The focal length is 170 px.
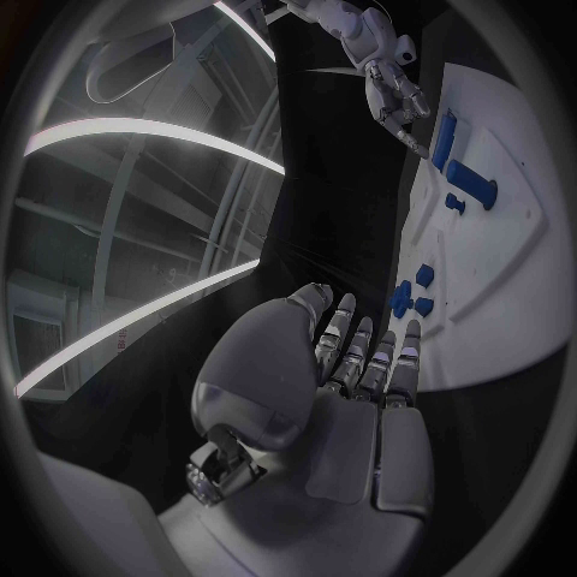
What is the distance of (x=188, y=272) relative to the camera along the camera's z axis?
2276 mm

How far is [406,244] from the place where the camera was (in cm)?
29.4

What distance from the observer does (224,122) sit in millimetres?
1988

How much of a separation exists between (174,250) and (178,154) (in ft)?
3.683

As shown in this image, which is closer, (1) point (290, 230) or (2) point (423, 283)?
(2) point (423, 283)

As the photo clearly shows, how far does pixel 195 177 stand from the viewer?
197.1 cm

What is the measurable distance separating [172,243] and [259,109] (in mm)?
2295

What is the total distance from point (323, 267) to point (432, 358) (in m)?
1.172

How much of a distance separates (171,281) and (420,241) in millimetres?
2820

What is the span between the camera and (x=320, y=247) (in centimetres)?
128.8

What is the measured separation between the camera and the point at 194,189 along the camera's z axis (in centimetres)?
201.5

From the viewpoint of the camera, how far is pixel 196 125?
167.7 cm

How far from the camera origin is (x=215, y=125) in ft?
6.286

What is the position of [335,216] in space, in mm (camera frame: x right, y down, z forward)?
(364, -468, 1224)

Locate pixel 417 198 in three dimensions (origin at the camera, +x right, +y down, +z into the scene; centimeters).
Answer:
(23.9, -13.7, 23.2)

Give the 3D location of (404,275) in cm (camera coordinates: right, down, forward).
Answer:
(22.1, -2.2, 27.0)

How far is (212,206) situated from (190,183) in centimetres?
46.9

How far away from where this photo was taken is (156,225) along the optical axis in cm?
171.2

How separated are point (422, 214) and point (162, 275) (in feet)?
9.293
